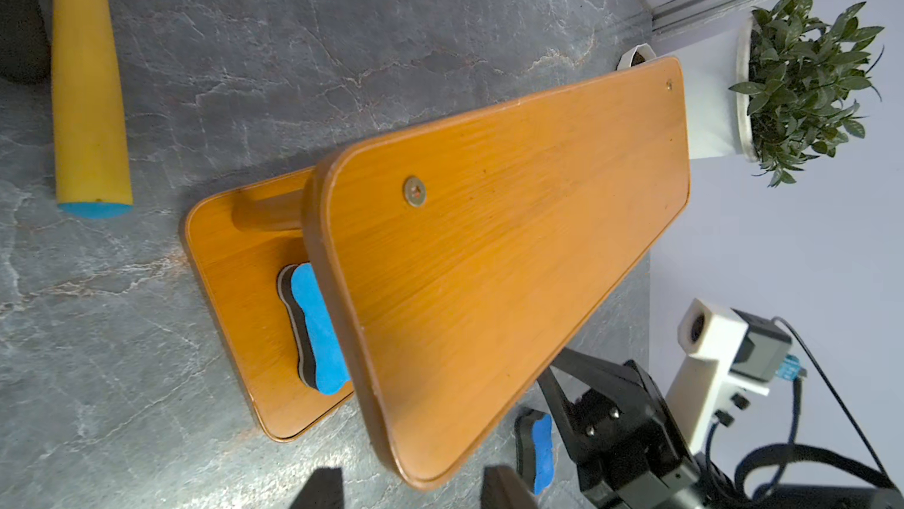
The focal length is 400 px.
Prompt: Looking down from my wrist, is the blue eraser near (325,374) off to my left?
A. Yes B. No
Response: A

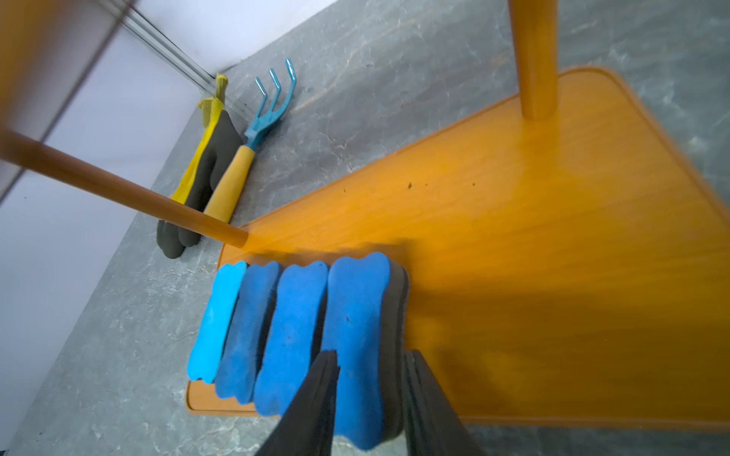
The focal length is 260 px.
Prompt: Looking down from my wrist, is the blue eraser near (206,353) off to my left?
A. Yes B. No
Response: A

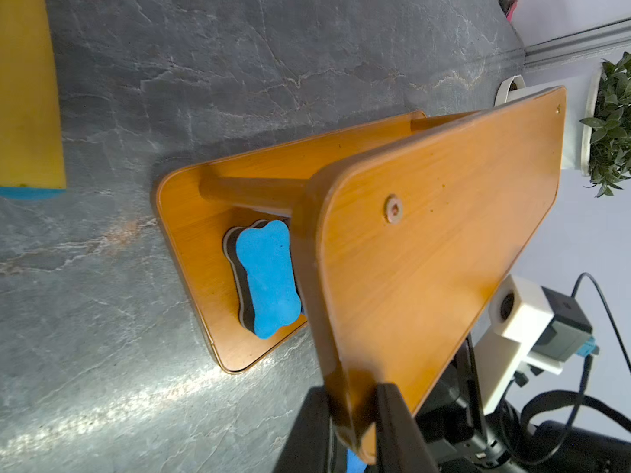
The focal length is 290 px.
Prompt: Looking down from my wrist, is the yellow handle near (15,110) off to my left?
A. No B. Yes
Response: B

